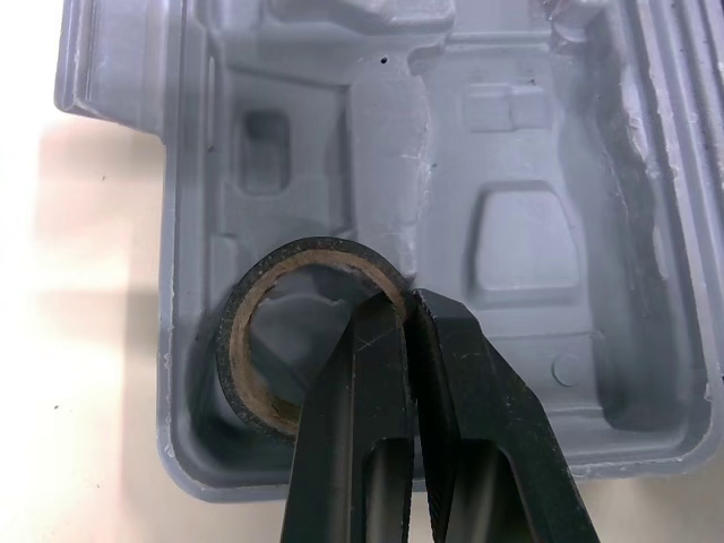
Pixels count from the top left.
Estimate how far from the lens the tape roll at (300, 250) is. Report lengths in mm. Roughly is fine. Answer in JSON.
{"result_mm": 94}
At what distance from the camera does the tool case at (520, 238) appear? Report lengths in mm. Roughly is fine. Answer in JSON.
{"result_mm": 110}
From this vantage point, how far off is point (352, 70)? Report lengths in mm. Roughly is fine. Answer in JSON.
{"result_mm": 117}
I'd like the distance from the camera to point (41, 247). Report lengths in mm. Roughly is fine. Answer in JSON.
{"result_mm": 114}
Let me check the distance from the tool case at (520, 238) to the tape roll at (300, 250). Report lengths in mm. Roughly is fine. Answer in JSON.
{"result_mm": 55}
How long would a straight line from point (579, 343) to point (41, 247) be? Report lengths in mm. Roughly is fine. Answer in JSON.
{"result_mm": 137}
